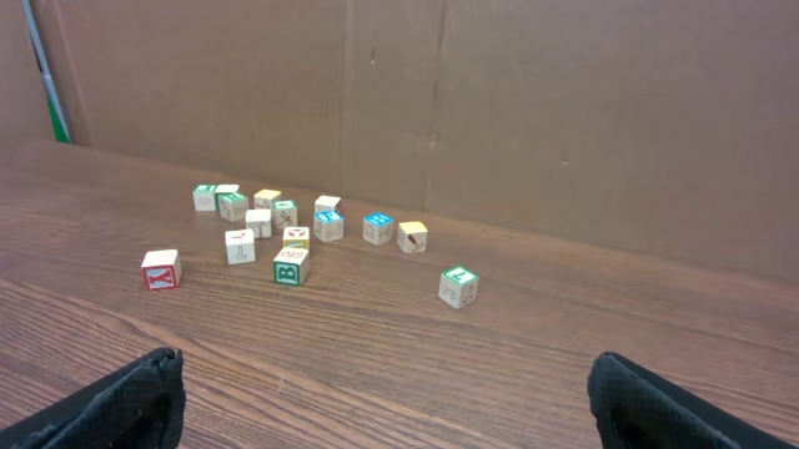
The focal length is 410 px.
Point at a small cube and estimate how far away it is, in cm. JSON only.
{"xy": [162, 261], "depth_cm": 41.6}
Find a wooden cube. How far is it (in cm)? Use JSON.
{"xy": [292, 261], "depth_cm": 43.4}
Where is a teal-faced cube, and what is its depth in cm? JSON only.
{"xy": [378, 223], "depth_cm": 53.0}
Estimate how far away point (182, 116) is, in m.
0.776
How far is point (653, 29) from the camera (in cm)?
47.1
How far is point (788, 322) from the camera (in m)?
0.443
